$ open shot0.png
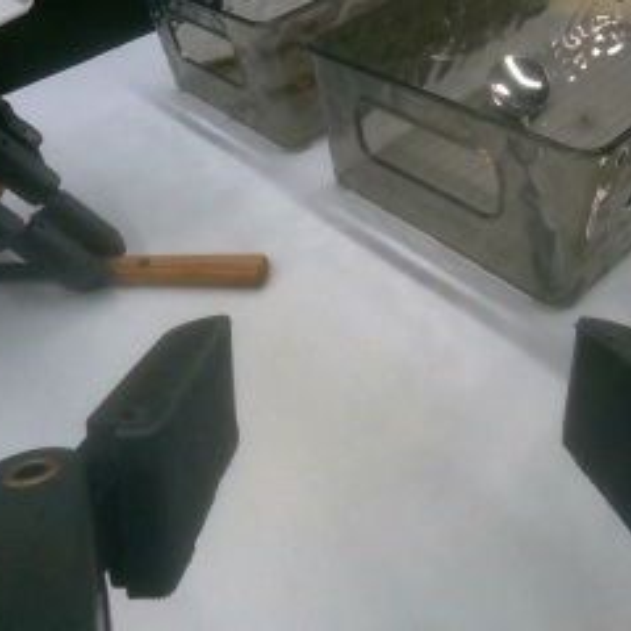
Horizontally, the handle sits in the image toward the left.
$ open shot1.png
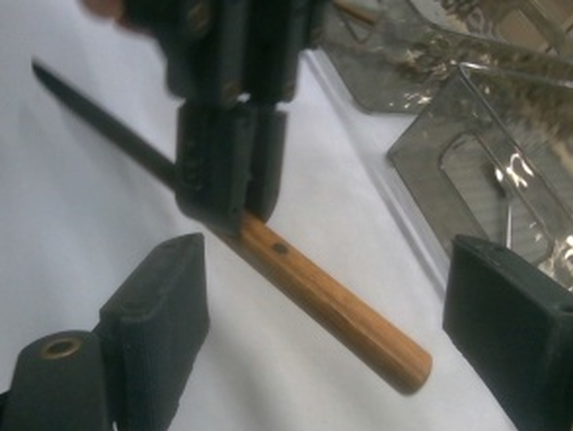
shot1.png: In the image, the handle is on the right.
